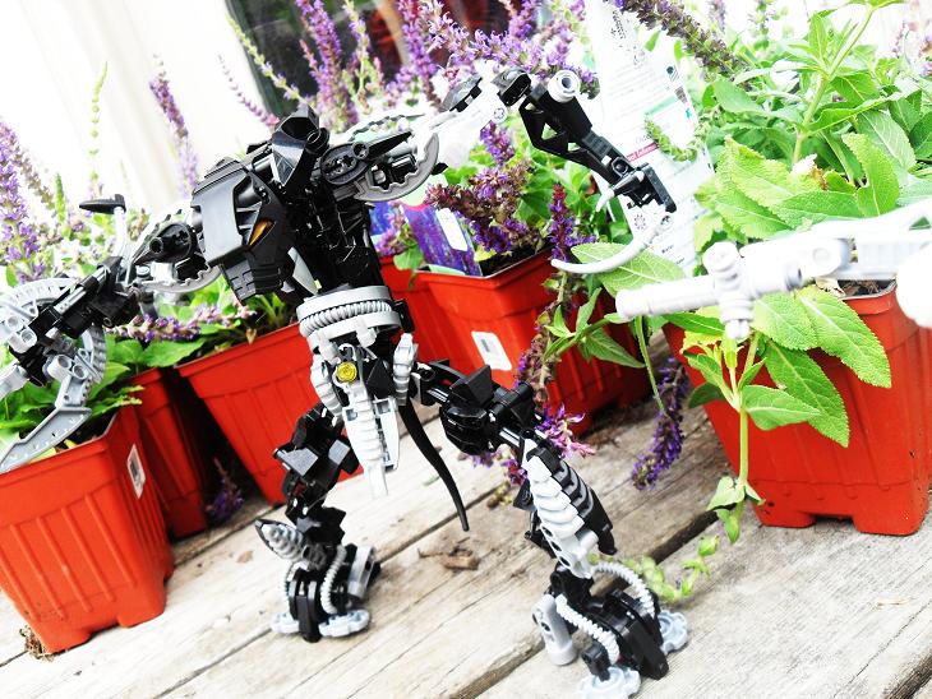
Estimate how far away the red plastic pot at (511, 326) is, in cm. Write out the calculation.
Opposite edges: (456, 275), (583, 433)
True size ≈ 14.0 cm
Size in pixels = √((583 - 456)² + (433 - 275)²) = 203 px
Focal length ≈ 940 px
Depth = focal length × true size / size in pixels = 940 × 14.0 / 203 = 64.8 cm
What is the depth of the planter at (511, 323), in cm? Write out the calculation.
Opposite edges: (454, 274), (580, 434)
True size ≈ 14.0 cm
Size in pixels = √((580 - 454)² + (434 - 274)²) = 204 px
Depth = focal length × true size / size in pixels = 940 × 14.0 / 204 = 64.5 cm
